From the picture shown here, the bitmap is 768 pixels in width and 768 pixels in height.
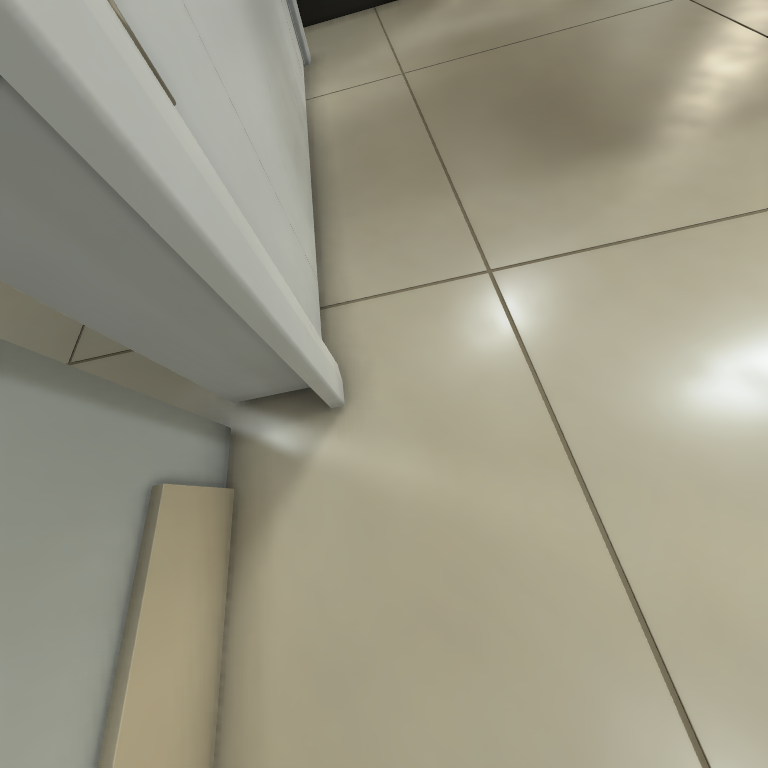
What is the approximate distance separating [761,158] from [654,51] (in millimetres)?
307

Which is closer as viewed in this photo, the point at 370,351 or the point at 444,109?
the point at 370,351

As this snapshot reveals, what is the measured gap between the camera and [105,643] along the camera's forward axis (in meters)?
0.142

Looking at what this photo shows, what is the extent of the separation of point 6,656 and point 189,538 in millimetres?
85

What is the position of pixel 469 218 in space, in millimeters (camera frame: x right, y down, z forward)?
(111, -214, 350)

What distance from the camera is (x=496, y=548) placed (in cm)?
20.4

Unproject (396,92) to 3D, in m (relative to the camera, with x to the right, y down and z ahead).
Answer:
(0.024, -0.553, 0.512)

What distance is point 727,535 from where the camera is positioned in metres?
0.189

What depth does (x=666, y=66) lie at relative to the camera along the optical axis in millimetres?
424

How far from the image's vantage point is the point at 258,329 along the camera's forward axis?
14.8cm

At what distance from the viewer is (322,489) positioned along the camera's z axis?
239 mm

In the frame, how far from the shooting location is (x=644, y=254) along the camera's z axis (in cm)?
29.1

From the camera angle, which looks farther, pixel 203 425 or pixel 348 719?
pixel 203 425

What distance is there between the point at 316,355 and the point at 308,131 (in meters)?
0.540

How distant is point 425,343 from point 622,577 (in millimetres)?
236

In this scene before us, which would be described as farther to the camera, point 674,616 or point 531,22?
point 531,22

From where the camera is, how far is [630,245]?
0.977 feet

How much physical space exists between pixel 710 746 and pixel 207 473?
1.215 ft

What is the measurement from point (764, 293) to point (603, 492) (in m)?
0.258

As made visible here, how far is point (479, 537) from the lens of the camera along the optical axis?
0.208 metres

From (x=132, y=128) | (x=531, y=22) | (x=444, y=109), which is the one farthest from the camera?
(x=531, y=22)

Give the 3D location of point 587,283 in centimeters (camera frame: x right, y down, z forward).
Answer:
(21.6, -10.7, 28.6)

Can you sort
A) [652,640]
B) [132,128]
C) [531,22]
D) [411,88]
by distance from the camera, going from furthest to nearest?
[531,22], [411,88], [652,640], [132,128]
